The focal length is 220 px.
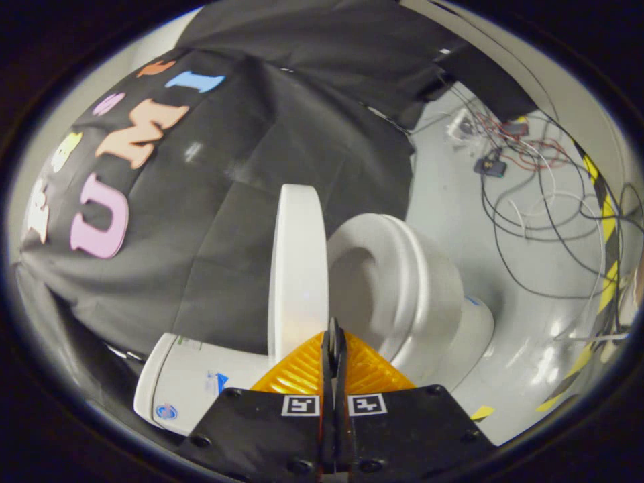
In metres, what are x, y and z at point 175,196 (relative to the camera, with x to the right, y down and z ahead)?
(-0.480, -0.174, 0.588)

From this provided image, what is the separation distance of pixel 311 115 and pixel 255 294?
84.9cm

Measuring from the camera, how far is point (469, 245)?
49.4 centimetres

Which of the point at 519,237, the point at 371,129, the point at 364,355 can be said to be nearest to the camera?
the point at 364,355

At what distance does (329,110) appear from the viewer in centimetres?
83.1

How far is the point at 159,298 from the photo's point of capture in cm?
54.5

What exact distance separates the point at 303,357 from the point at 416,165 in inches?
39.40

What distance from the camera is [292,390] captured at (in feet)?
0.255

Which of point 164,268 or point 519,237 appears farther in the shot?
point 164,268

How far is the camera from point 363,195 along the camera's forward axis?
2.867ft

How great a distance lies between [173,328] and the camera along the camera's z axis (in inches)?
21.52

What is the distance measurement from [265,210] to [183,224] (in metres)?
0.284

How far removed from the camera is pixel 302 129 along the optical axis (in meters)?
0.783

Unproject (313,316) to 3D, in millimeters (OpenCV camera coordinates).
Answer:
(-6, 55, 134)

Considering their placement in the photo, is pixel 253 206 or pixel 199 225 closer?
pixel 199 225

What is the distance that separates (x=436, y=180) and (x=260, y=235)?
671 millimetres

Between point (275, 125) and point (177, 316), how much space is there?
85.8 centimetres

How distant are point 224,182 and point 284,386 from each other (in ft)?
2.372

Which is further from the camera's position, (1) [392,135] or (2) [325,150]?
(1) [392,135]

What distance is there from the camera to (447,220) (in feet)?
1.993

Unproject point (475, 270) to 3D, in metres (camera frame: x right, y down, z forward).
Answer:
(0.380, 0.078, 0.447)

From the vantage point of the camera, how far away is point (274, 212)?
0.728 m

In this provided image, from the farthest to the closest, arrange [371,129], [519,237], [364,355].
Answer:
1. [371,129]
2. [519,237]
3. [364,355]
